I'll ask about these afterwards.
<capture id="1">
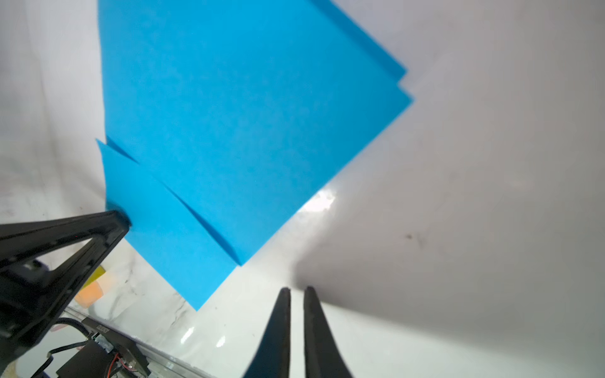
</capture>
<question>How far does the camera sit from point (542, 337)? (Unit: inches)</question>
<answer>2.5 inches from the camera.</answer>
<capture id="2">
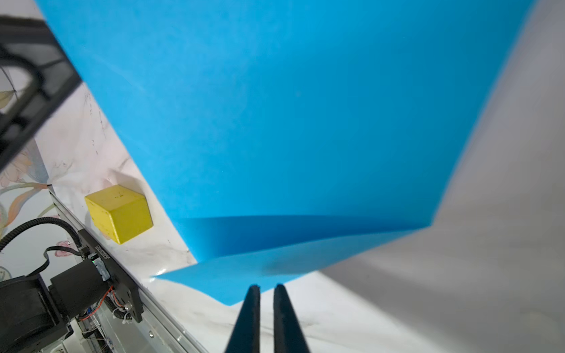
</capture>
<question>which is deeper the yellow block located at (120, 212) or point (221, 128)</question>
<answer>The yellow block located at (120, 212) is the more distant one.</answer>
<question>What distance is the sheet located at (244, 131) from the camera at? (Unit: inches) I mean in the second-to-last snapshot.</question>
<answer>I'd estimate 2.9 inches.</answer>
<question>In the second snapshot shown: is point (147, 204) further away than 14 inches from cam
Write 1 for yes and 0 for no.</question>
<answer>0</answer>
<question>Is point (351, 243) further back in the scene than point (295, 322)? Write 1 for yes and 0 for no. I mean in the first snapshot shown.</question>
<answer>0</answer>
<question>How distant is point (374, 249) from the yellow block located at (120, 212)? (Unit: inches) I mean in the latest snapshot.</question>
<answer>Roughly 7.4 inches in a straight line.</answer>
